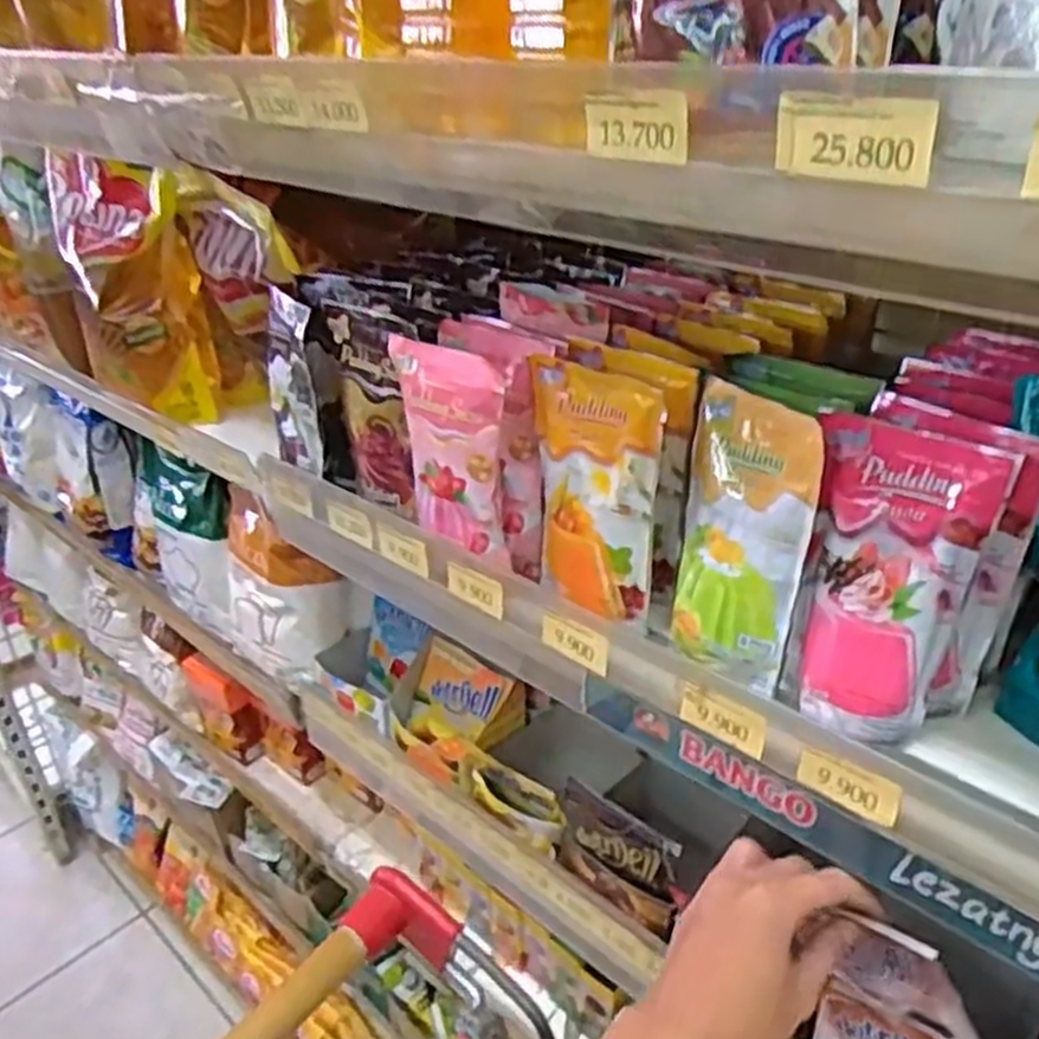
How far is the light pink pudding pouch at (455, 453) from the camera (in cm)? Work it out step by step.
Opposite edges: (444, 346), (481, 558)
Actual span: about 14.0 cm
Span in the image = sqrt((481 - 444)^2 + (558 - 346)^2) = 215 px
Focal length: about 940 px
Distance = focal length * actual span / span in the image = 940 * 14.0 / 215 = 61.2 cm
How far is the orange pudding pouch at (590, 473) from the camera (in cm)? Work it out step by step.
Opposite edges: (601, 372), (601, 618)
Actual span: about 15.0 cm
Span in the image = 618 - 372 = 246 px
Distance = focal length * actual span / span in the image = 940 * 15.0 / 246 = 57.3 cm
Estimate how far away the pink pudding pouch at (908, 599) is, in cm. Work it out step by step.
Opposite edges: (923, 431), (844, 735)
Actual span: about 16.5 cm
Span in the image = sqrt((923 - 844)^2 + (735 - 431)^2) = 314 px
Distance = focal length * actual span / span in the image = 940 * 16.5 / 314 = 49.4 cm
